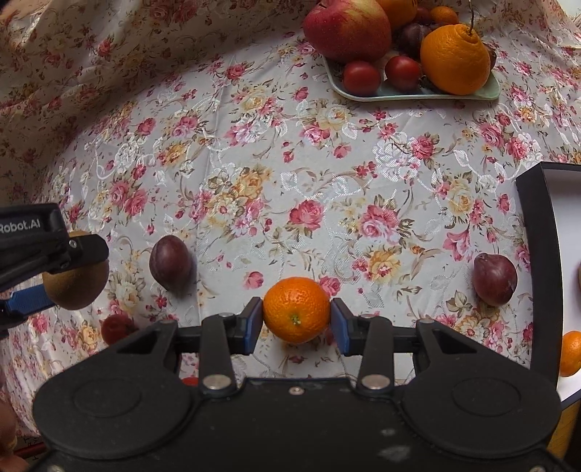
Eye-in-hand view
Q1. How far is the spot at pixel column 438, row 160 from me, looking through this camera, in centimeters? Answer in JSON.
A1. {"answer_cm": 19.3}

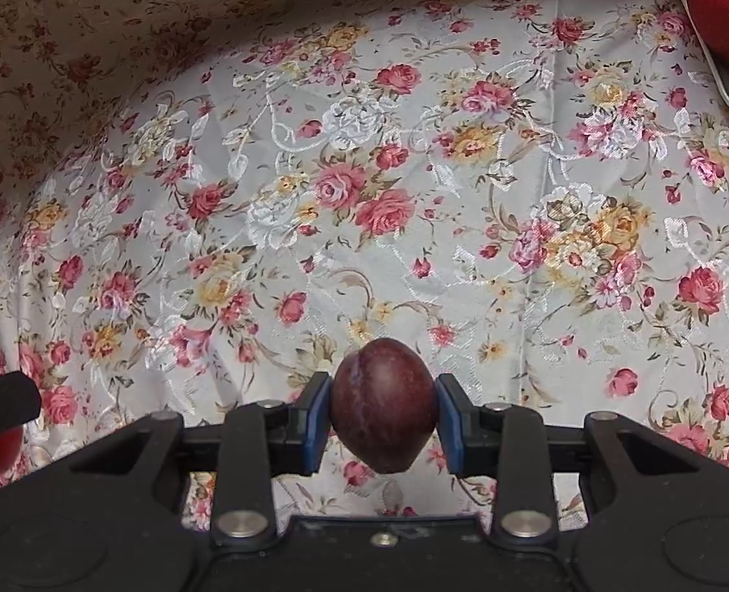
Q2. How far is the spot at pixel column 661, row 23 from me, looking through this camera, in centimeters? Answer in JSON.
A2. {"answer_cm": 23.1}

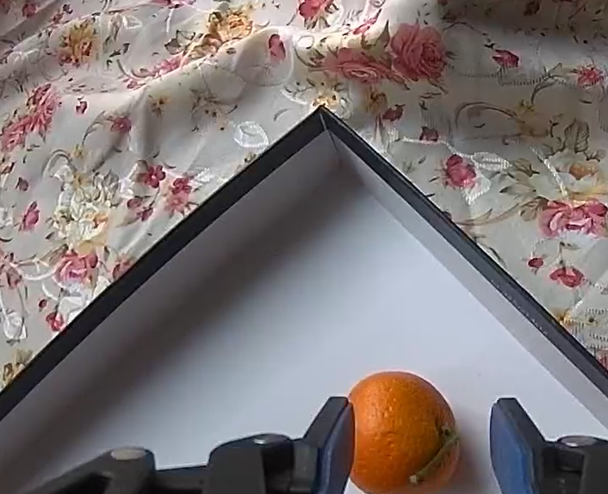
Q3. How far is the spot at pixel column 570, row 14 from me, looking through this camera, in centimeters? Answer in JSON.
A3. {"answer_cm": 24.1}

